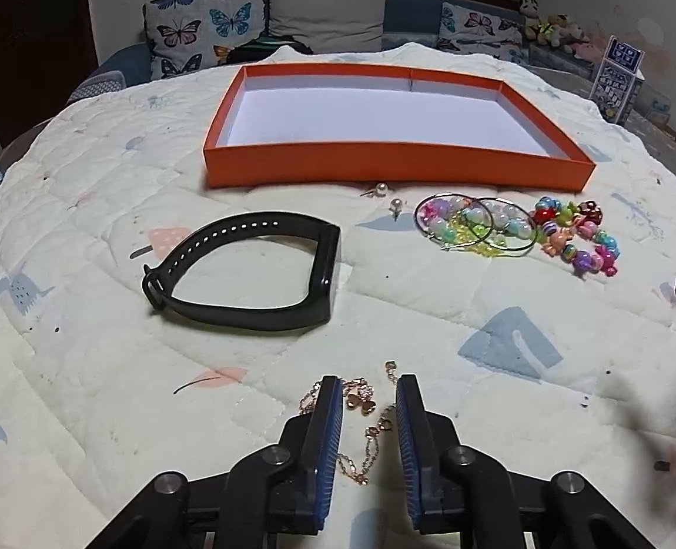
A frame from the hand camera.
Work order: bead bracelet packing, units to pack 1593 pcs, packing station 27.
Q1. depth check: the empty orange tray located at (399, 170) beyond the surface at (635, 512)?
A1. yes

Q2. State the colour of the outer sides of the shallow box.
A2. The outer sides of the box are orange.

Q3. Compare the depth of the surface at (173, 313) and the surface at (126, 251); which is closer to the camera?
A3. surface at (173, 313)

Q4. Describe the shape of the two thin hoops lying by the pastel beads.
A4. Round, like rings.

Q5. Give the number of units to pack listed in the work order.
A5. 1593 pcs

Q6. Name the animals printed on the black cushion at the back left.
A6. Butterflies, but the cushion is white.

